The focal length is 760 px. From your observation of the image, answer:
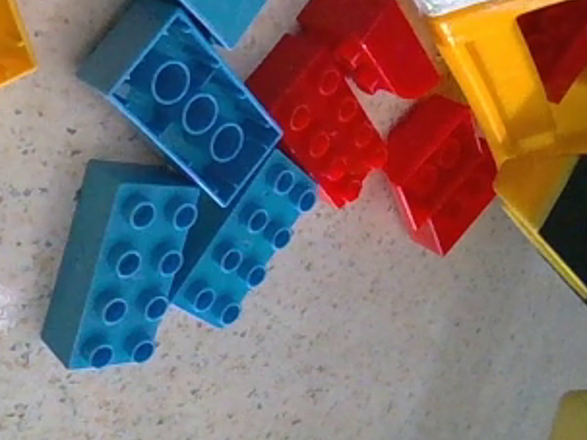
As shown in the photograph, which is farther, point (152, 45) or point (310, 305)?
point (310, 305)

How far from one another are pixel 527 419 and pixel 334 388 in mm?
270

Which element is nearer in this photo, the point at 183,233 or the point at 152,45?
the point at 152,45

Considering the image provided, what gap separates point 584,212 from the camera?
305 millimetres

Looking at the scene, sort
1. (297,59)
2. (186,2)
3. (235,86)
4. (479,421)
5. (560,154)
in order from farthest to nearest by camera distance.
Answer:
(479,421)
(560,154)
(297,59)
(235,86)
(186,2)

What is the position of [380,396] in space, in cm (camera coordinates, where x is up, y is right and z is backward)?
(-9.4, 4.6, -42.2)

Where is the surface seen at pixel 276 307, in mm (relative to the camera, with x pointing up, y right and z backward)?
(-36, -8, -325)

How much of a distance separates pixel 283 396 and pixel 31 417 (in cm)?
13.2

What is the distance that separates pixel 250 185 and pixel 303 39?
0.05 m

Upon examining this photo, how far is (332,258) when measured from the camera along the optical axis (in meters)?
0.34

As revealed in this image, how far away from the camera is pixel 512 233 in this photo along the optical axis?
0.45m

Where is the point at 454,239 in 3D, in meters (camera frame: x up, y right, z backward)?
(-0.008, 0.072, -0.355)

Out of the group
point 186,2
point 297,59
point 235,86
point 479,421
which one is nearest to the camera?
point 186,2

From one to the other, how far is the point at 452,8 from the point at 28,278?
167mm

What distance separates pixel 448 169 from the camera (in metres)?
0.33

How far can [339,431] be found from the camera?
1.336 feet

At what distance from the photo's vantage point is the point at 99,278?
0.23 meters

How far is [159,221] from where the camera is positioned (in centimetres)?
23.2

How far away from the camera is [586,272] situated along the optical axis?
300 mm

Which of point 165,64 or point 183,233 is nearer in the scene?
point 165,64

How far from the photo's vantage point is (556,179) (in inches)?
12.36

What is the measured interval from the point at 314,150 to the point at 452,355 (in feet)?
0.78

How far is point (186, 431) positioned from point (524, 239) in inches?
9.54
